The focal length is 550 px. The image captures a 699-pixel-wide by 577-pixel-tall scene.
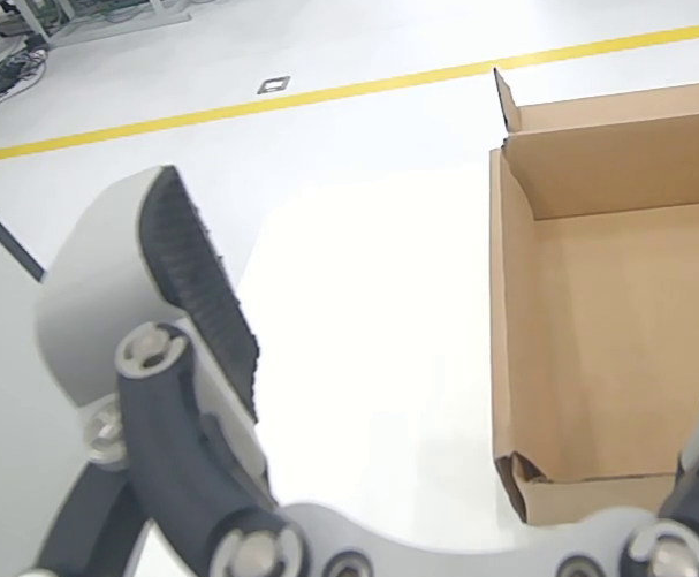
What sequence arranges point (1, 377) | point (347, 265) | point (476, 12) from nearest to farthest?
point (347, 265) < point (1, 377) < point (476, 12)

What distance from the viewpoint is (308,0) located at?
2898 millimetres

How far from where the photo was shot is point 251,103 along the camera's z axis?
229.1 cm

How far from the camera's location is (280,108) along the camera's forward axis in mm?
2164

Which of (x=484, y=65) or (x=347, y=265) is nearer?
(x=347, y=265)

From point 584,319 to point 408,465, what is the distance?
0.417 feet

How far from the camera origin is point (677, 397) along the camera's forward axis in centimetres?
26.1

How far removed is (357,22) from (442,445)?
2.61 m

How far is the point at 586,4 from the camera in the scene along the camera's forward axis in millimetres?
2061

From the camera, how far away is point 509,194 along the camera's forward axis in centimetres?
33.3

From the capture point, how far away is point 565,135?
0.34m

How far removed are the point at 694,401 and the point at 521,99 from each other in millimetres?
1709

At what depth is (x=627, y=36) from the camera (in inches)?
71.78

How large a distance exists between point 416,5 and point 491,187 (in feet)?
8.32

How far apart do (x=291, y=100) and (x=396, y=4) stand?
34.69 inches

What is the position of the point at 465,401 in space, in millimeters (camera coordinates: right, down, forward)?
(65, 63, 316)

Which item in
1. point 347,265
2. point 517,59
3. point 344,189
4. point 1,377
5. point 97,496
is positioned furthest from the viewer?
point 517,59

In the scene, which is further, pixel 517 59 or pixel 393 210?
pixel 517 59

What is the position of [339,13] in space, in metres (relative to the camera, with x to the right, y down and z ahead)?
(-0.074, -1.379, 2.663)

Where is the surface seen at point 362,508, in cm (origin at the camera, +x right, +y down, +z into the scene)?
(0.7, 10.9, 29.7)

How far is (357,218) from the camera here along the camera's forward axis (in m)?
0.44

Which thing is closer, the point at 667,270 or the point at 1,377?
the point at 667,270

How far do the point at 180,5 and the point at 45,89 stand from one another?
0.90 meters
